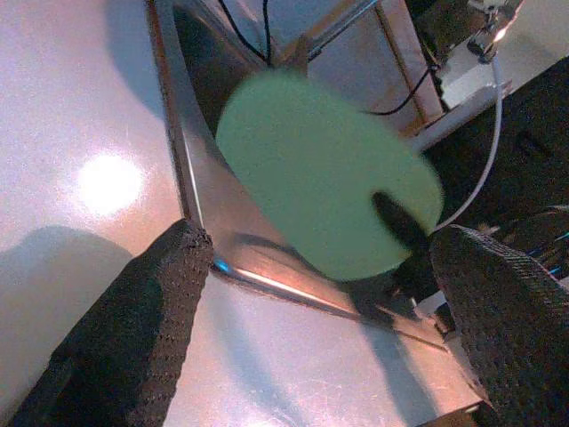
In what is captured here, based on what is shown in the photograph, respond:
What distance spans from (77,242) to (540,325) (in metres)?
0.110

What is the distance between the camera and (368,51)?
2.053 feet

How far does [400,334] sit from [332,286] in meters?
0.105

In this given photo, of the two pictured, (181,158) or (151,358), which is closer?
(151,358)

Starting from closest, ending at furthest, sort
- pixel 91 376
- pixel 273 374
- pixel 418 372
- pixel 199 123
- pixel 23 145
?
pixel 91 376, pixel 23 145, pixel 273 374, pixel 199 123, pixel 418 372

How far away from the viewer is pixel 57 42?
0.139 m

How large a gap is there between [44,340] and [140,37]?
18.4cm

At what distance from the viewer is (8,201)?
0.294ft

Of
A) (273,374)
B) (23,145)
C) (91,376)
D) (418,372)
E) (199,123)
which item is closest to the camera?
(91,376)

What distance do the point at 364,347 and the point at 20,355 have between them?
19.2cm

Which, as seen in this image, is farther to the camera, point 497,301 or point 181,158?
point 181,158

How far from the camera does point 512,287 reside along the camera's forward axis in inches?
2.79

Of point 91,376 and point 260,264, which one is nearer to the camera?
point 91,376

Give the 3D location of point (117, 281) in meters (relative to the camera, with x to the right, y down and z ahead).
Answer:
(-0.033, 0.013, 0.071)

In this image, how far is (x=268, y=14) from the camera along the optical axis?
522mm

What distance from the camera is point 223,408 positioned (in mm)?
109

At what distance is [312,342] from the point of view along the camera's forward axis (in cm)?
17.9

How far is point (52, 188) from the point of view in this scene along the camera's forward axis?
0.102 m

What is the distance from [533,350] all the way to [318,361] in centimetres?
12.4

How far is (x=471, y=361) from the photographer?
0.082 meters

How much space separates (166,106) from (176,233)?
0.121 metres

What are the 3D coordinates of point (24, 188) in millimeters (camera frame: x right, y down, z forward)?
(-70, -7, 95)

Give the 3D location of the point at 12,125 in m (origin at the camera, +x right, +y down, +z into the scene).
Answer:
(-0.079, -0.025, 0.101)
